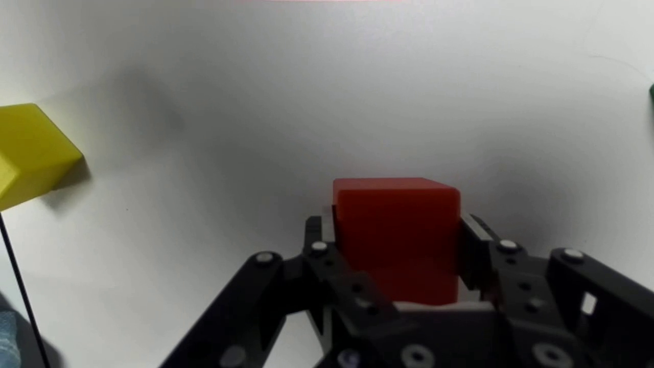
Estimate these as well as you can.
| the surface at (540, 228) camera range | 22.4 cm |
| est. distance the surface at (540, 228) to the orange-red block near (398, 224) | 13.3 cm |
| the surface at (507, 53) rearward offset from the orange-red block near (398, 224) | 4.8 cm |
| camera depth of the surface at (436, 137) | 21.6 cm |
